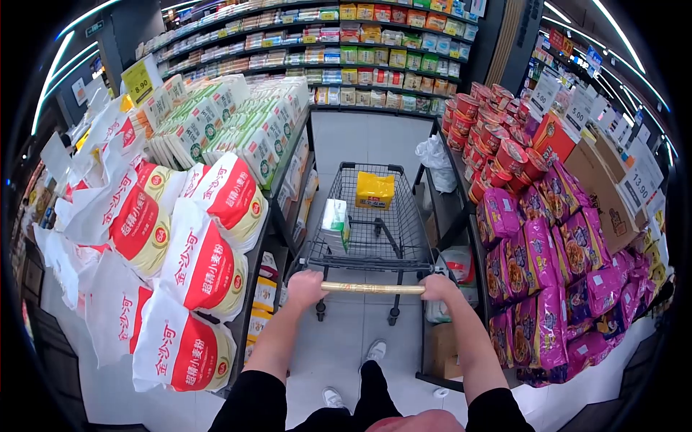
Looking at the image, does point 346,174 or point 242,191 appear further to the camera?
point 346,174

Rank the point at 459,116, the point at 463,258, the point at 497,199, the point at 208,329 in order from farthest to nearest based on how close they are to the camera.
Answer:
the point at 463,258 → the point at 459,116 → the point at 497,199 → the point at 208,329

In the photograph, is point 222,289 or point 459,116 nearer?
point 222,289

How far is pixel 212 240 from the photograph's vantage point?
51.9 centimetres

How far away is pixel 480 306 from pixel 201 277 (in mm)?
931

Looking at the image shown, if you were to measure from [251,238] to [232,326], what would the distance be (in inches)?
12.65

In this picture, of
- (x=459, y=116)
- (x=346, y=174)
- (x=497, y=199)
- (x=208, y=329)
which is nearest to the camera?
(x=208, y=329)

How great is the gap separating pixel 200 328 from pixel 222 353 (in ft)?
0.357

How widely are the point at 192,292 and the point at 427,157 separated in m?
1.391

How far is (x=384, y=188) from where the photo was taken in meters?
1.199

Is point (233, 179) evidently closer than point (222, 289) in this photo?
No

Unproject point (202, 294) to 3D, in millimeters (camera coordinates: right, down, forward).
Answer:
(-363, 198, 449)

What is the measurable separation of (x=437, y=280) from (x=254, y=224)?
0.611 metres

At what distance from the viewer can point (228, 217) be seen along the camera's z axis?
0.608 metres

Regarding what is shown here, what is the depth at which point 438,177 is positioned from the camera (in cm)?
137.4

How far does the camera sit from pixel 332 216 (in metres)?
0.915

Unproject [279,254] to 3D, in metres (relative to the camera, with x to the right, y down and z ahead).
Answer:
(-0.362, 0.206, 1.153)

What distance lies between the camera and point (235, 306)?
0.586 metres

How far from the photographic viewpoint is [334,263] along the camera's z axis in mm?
923

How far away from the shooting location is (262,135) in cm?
79.3

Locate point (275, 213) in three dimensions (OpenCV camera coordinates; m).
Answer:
(-0.318, -0.012, 0.969)

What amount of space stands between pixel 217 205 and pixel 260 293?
1.719ft

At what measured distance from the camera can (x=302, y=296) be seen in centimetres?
52.6
